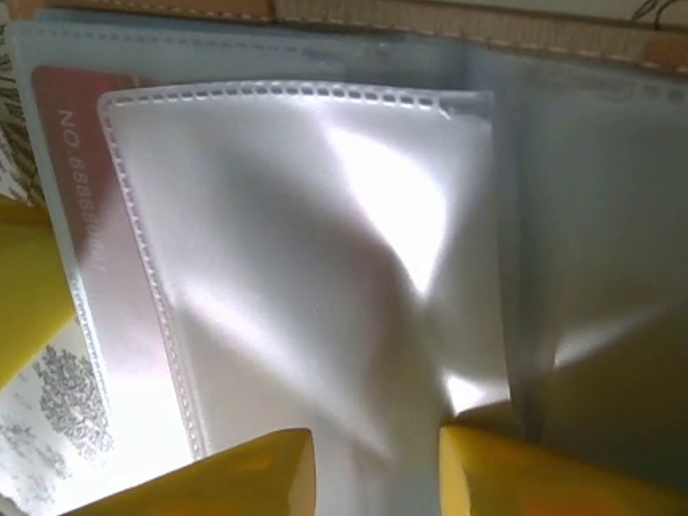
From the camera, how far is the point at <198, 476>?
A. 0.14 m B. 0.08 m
B
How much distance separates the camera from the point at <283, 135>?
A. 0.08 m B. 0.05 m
A
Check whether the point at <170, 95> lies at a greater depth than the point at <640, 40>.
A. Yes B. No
A
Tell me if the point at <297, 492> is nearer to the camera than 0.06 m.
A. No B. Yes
A
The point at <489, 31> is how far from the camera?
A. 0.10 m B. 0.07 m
B
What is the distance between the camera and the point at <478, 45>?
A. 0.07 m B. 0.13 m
A
